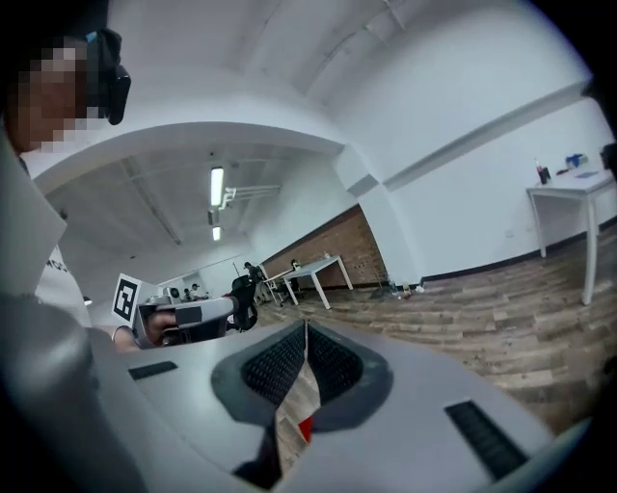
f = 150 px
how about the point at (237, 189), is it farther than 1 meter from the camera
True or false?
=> True.
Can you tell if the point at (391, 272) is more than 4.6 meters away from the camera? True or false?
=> False.
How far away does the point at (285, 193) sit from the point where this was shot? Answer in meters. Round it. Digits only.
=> 3.3
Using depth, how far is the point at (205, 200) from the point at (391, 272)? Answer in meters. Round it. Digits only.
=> 4.5
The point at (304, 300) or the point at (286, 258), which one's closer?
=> point at (304, 300)
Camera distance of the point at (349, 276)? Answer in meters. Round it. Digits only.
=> 2.8
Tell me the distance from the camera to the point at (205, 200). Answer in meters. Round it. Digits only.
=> 3.3
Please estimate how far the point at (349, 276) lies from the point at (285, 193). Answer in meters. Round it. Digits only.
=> 2.4
